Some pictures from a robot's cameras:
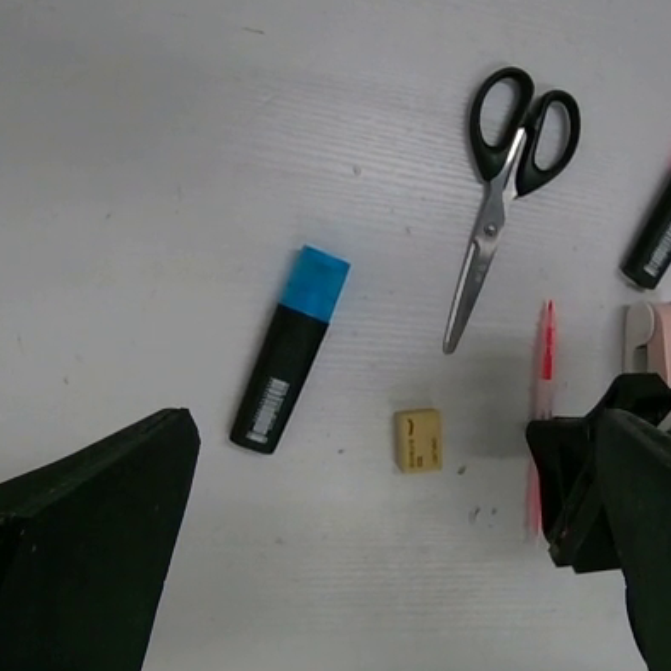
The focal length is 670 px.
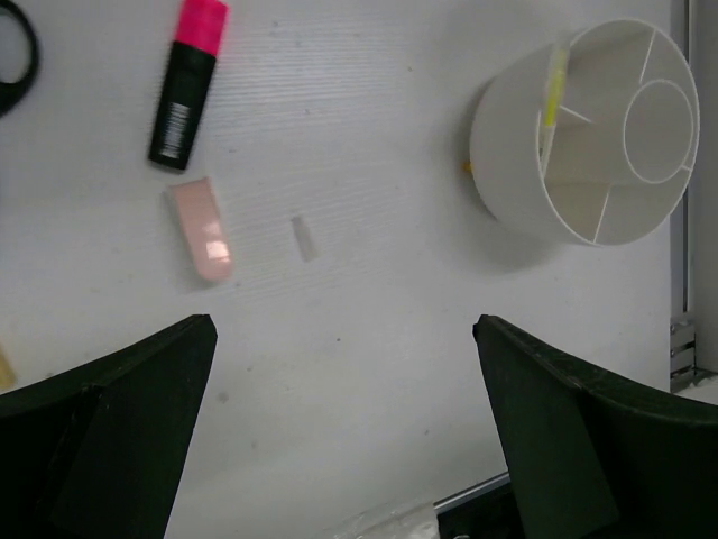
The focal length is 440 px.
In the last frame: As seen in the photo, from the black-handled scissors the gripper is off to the right.
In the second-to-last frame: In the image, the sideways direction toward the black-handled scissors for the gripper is right.
